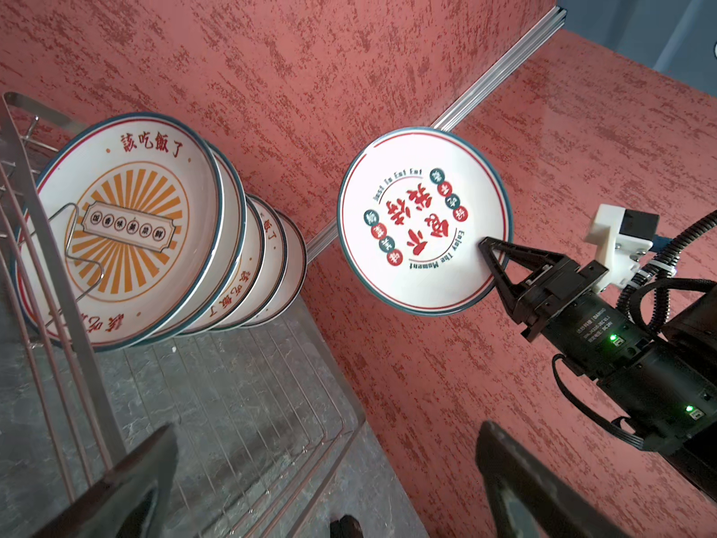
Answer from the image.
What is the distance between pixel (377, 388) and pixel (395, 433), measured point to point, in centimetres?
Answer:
10.0cm
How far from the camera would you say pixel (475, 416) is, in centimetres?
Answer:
69.0cm
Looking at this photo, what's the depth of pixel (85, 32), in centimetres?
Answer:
32.7cm
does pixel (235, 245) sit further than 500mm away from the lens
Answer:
no
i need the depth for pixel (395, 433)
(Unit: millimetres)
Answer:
737mm
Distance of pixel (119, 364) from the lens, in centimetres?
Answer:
28.1cm
